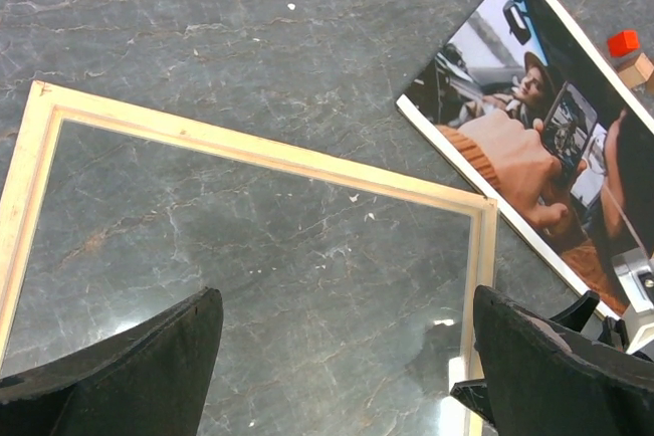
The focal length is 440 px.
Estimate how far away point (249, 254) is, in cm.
38.9
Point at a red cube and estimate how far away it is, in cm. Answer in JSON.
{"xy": [624, 42], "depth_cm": 58.4}
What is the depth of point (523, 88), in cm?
53.0
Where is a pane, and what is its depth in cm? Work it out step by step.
Location: (331, 260)
Endpoints: (25, 276), (448, 375)
Size in the image = √((448 − 25)² + (375 − 276)²) = 434 px
Physical size ≈ 38.5 cm
Depth = focal length × physical size / size in the image = 440 × 38.5 / 434 = 39.0 cm
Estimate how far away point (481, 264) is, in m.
0.478
